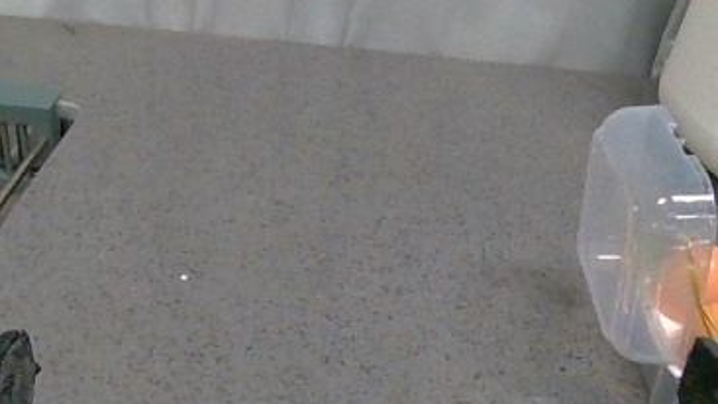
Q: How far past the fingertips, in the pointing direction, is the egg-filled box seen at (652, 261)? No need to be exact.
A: Roughly 19 cm.
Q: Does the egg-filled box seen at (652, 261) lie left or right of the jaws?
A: Right.
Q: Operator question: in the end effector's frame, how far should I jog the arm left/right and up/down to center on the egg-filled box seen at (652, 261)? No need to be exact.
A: 15 cm right and 11 cm down.
